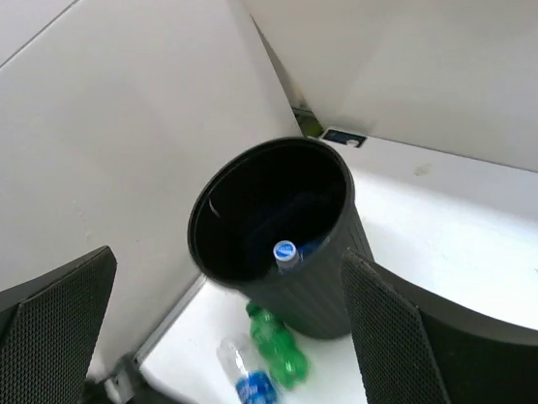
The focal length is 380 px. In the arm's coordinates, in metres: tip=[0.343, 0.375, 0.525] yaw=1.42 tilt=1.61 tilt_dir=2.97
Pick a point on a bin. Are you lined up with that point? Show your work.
Bin: pixel (324, 299)
Where the gripper would land if lowered vertically: below the image
Gap right in the image ≈ -0.060 m
Gap up in the image ≈ 0.171 m
Image right, in the arm's axes = (cos(yaw), sin(yaw)) = (cos(1.42), sin(1.42)) = (0.150, 0.989)
Image up, in the arm's axes = (-sin(yaw), cos(yaw)) = (-0.989, 0.150)
Move = gap right * image right + gap up * image up = -0.060 * (0.150, 0.989) + 0.171 * (-0.989, 0.150) = (-0.178, -0.034) m
Target = tip + move = (0.343, 0.375) + (-0.178, -0.034) = (0.165, 0.341) m
Length of the move = sqrt((-0.178)^2 + (-0.034)^2) = 0.181 m
Lined up (within 0.02 m)? 0.181 >= 0.02, so no
